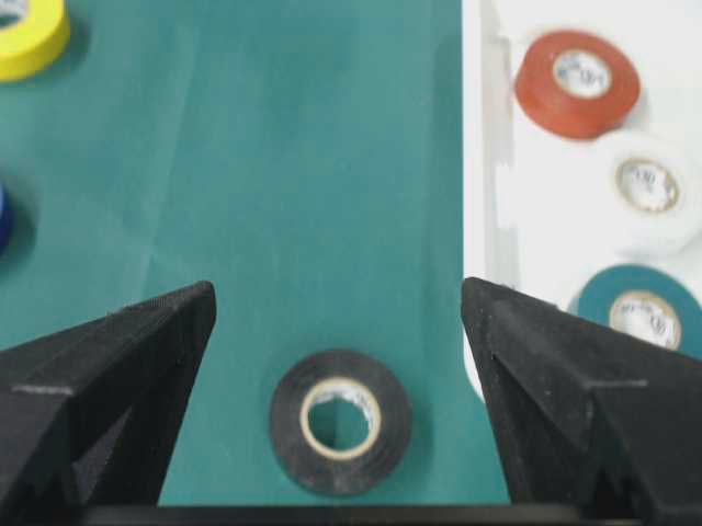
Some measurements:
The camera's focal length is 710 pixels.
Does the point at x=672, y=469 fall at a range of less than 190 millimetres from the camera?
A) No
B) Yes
B

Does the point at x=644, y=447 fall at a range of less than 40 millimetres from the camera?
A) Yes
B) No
B

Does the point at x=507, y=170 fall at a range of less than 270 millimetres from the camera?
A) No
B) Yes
A

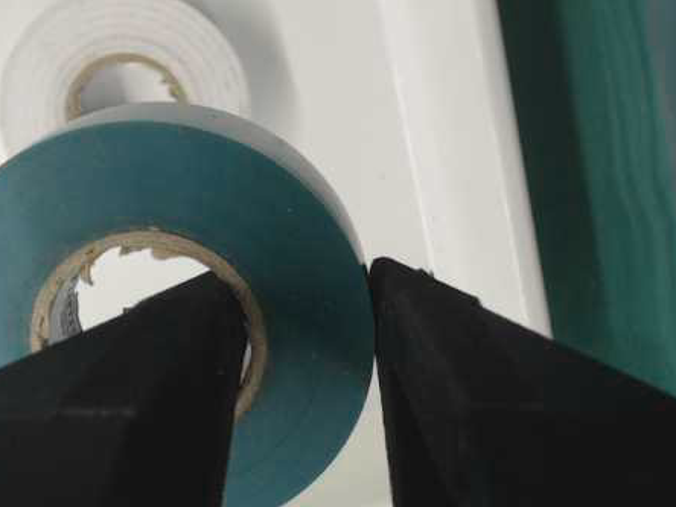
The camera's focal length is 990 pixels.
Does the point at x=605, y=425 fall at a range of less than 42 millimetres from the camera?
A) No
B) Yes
A

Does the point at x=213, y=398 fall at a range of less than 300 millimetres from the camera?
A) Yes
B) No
A

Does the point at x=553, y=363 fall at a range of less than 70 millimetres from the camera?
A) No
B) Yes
A

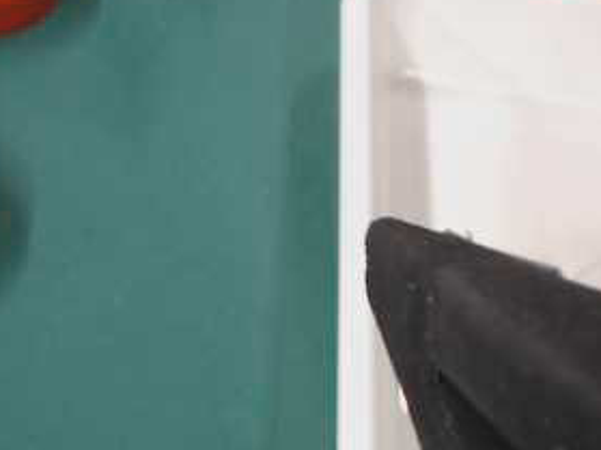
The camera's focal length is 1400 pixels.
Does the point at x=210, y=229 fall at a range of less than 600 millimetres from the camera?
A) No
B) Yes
B

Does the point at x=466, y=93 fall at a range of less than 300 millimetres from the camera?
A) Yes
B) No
B

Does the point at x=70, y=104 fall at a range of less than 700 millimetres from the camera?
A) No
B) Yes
B

